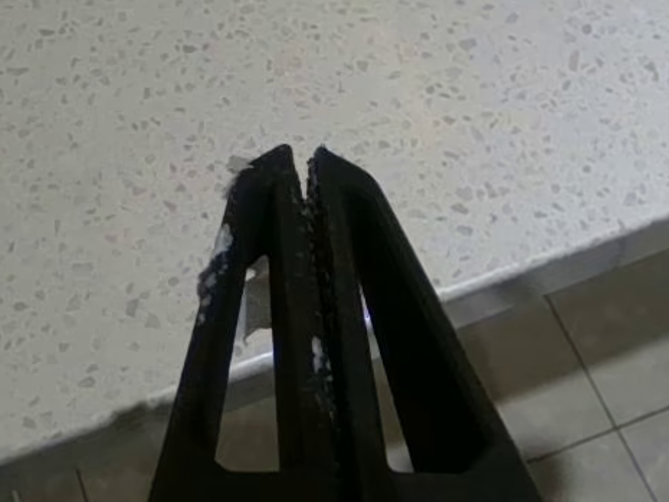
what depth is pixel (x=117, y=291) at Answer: 25.6 cm
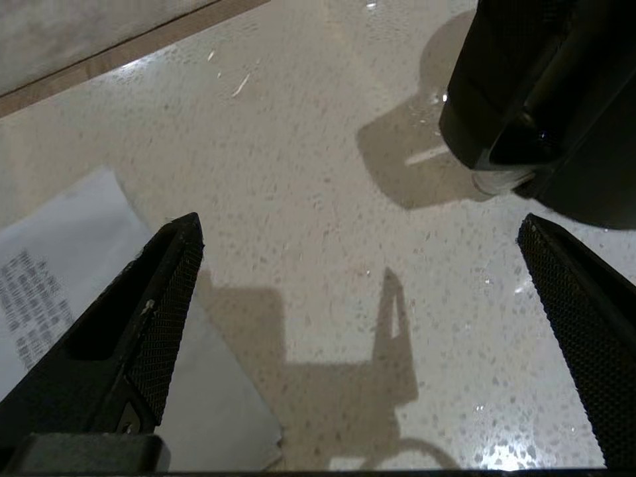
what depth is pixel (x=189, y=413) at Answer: 21.9 cm
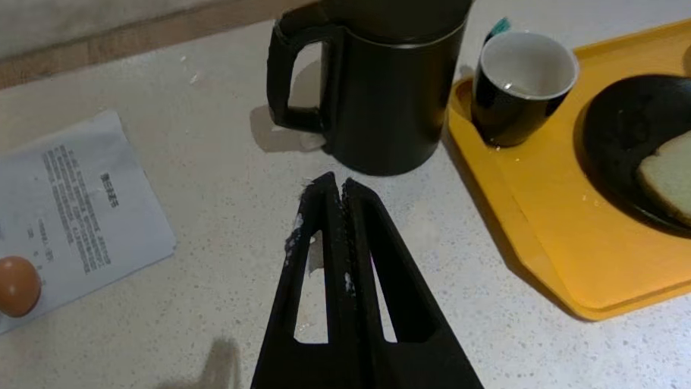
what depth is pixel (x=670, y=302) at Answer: 47.9 cm
